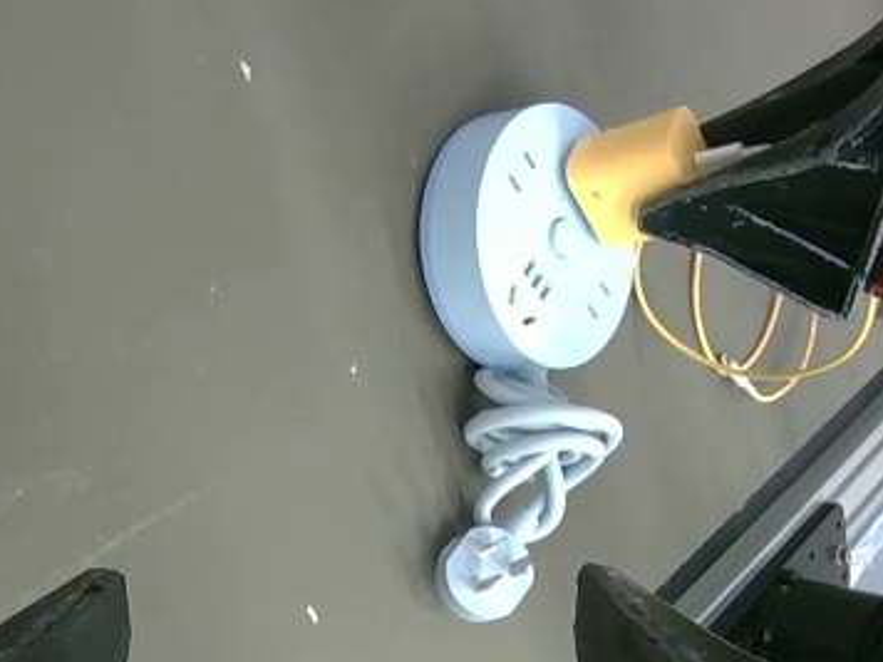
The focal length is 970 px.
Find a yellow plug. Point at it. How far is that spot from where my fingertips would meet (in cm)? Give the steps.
Where the fingertips would meet: at (348, 592), depth: about 14.9 cm
Yellow plug: at (618, 167), depth: about 35.0 cm
Forward = object depth - fingertip depth = 35.0 - 14.9 = 20.1 cm
Right of the fingertips: about 9.9 cm
Down from the fingertips: about -12.8 cm
Distance = sqrt(forward^2 + right^2 + down^2) = sqrt(20.1^2 + 9.9^2 + (-12.8)^2) = 25.8 cm
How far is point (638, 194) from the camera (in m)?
0.352
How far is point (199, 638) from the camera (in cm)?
32.2
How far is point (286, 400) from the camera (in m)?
0.333
